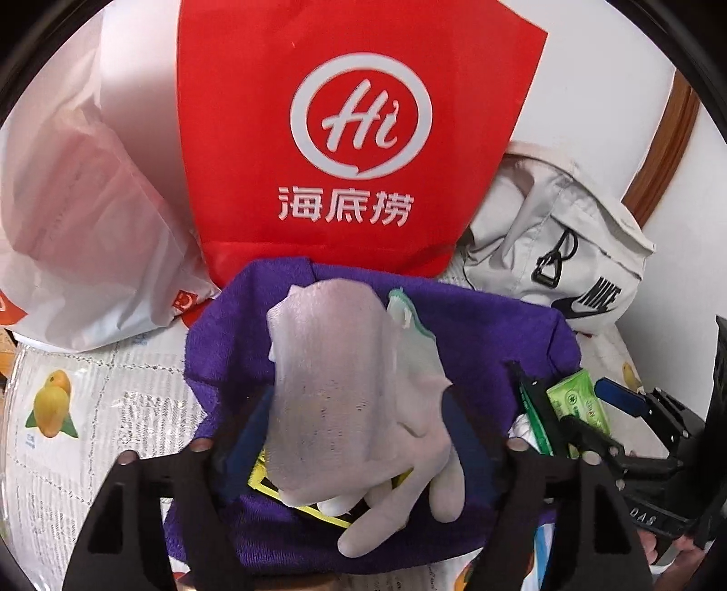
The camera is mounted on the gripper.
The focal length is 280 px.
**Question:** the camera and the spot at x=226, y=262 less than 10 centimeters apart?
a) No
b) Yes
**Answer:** a) No

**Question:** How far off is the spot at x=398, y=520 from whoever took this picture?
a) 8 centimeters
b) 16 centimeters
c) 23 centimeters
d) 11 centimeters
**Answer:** d) 11 centimeters

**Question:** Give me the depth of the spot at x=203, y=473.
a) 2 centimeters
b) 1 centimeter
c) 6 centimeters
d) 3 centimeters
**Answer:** c) 6 centimeters

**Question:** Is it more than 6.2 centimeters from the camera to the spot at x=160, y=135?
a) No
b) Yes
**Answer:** b) Yes

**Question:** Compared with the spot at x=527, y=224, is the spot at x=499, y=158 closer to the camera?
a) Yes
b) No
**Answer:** a) Yes

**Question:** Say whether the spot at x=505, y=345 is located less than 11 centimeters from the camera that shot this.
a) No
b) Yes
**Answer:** a) No

